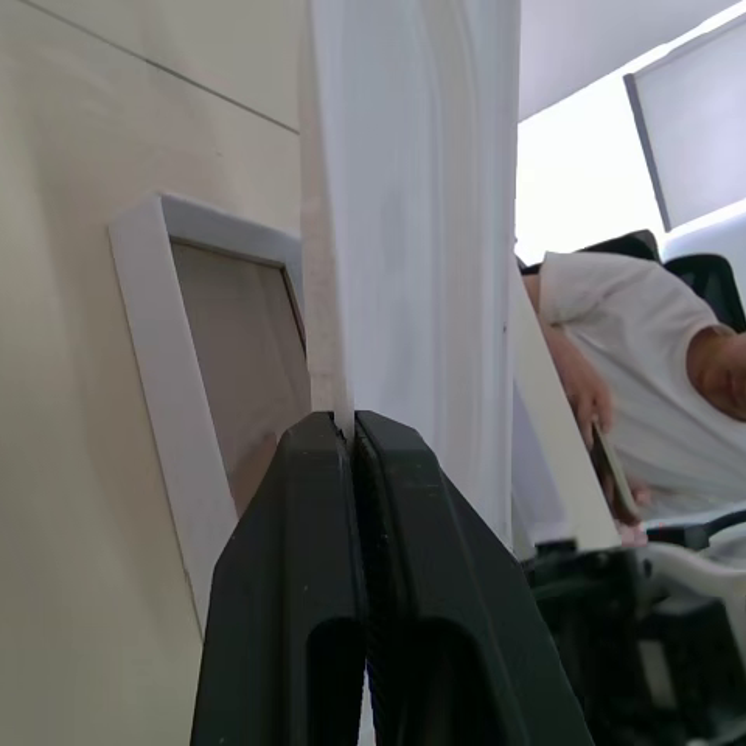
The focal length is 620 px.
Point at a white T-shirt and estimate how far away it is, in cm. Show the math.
Location: (633, 317)
Edge pixels: (595, 253), (725, 502)
Apparent size = √((725 − 595)² + (502 − 253)²) = 281 px
Real size ≈ 44.4 cm
Depth = focal length × real size / apparent size = 620 × 44.4 / 281 = 98.0 cm
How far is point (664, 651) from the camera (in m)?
0.20
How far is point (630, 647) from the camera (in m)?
0.20
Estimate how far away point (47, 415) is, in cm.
14.3
